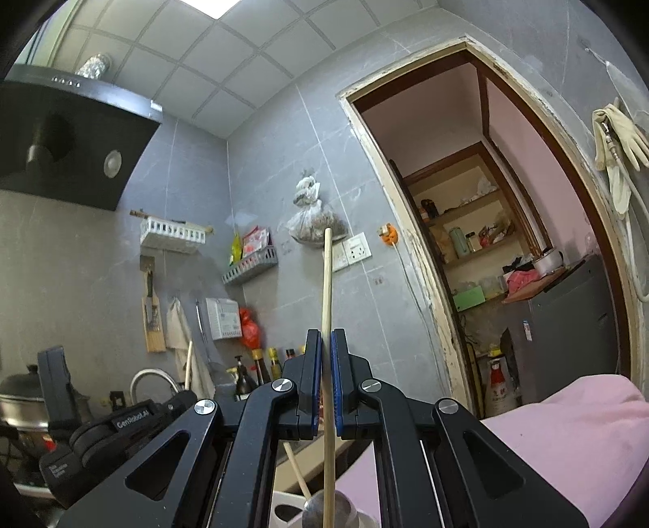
1. For this image, is the doorway at (486, 252) less than 3 m away from the camera? Yes or no?
Yes.
2. How far from the camera would you say the point at (291, 220) is in m? Use a full sentence.
Along the camera's viewing axis, the point at (291, 220) is 0.880 m out.
3. Work out how far the point at (195, 205) is from the camera's viewpoint. Use m. Use a full sentence.
The camera sees the point at (195, 205) at a depth of 1.047 m.
